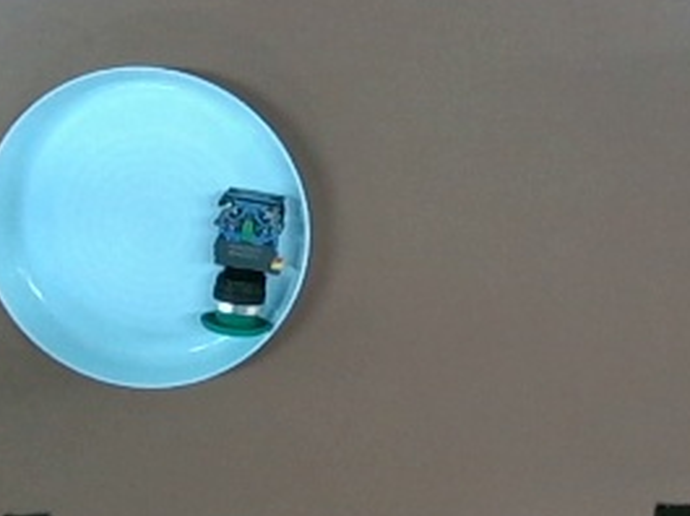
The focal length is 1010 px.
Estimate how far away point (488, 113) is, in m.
0.577
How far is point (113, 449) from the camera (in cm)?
60.5
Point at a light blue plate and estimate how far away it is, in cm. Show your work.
Pixel: (108, 183)
Endpoints: (144, 69), (144, 387)
Apparent size = 387 − 69 = 318 px
Actual size ≈ 18.3 cm
Depth = focal length × actual size ÷ apparent size = 1010 × 18.3 ÷ 318 = 58.1 cm
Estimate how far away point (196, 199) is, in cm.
58.0
